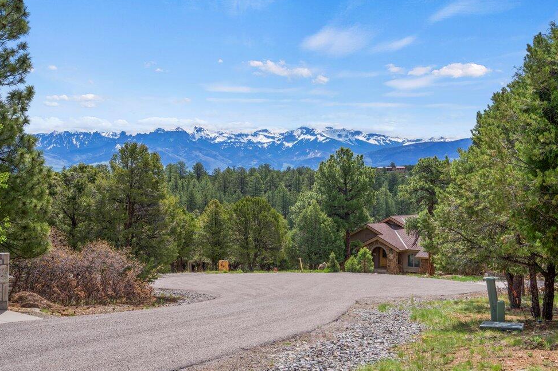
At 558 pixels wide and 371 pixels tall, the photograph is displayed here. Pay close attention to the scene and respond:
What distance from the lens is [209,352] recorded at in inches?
384

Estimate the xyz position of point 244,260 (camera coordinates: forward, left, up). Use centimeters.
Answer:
(4834, 362, -788)

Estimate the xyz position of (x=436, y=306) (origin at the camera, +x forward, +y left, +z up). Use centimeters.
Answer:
(1812, -625, -478)

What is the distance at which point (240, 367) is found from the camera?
890cm

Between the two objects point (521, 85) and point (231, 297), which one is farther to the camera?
point (231, 297)

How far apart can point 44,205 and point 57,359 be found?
7.88 metres

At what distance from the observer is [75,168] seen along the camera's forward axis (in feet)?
107

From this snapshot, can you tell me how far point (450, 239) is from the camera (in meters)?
15.0

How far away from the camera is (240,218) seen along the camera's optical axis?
48.5 metres

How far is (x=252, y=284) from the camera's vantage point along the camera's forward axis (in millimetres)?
24392

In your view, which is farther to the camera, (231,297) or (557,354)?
(231,297)

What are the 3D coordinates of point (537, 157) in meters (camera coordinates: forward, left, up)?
(10.03, -5.69, 0.61)

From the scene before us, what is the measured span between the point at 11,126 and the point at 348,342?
11925 millimetres

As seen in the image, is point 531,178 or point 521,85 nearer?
point 531,178

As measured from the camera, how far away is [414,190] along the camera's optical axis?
131ft

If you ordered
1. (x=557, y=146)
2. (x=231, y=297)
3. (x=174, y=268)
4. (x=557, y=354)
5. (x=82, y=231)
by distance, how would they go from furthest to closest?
1. (x=174, y=268)
2. (x=82, y=231)
3. (x=231, y=297)
4. (x=557, y=146)
5. (x=557, y=354)

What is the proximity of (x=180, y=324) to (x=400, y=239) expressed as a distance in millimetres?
43013

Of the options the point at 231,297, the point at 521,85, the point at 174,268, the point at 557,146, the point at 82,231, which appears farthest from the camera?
the point at 174,268

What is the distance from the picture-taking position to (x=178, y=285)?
25.1 m

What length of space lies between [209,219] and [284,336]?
43071mm

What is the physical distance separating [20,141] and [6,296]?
4.95 metres

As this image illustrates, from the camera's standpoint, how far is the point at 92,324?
11.6 metres

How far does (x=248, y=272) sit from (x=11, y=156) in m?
23.7
